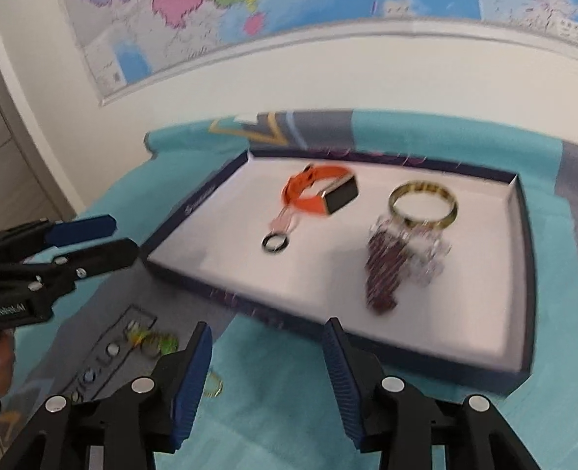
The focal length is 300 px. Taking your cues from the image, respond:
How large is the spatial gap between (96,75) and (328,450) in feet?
2.628

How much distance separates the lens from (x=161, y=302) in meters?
0.232

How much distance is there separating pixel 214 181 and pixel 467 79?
0.984ft

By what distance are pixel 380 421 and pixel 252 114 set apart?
0.425m

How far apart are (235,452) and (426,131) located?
1.106ft

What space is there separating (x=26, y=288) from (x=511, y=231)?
0.321 meters

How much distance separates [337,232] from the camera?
0.245 metres

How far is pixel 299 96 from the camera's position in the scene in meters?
0.372

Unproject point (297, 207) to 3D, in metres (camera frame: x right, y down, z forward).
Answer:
(0.008, -0.025, 0.271)

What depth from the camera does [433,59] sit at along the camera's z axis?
256 millimetres

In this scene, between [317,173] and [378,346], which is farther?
[317,173]

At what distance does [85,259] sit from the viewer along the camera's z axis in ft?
0.449

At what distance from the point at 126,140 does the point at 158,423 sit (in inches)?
29.85

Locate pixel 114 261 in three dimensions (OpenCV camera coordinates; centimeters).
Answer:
(-10.2, 1.4, 15.4)

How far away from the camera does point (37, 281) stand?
4.29 inches

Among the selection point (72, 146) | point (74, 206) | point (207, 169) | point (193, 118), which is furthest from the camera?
point (74, 206)

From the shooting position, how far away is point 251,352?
180mm

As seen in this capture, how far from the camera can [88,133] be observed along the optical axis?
28.99 inches

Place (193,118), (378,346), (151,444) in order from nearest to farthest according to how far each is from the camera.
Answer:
(151,444), (378,346), (193,118)

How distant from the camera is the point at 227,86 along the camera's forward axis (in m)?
0.413

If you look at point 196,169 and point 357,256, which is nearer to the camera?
point 357,256

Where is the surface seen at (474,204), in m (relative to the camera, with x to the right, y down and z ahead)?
(0.164, -0.029, 0.230)
